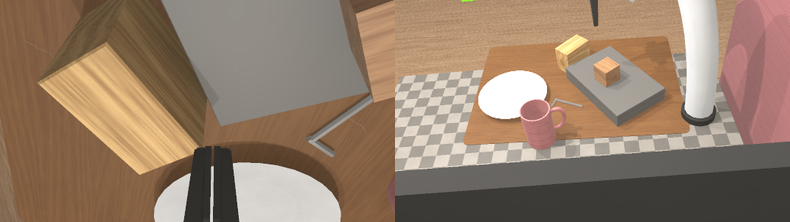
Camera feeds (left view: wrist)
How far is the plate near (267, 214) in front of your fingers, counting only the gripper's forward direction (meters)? 0.155
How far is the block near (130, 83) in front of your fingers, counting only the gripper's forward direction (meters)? 0.087
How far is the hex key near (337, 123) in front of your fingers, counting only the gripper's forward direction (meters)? 0.154
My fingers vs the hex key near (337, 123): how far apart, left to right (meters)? right by 0.104
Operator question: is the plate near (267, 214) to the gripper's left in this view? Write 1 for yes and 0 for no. 0
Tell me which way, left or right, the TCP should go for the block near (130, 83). left
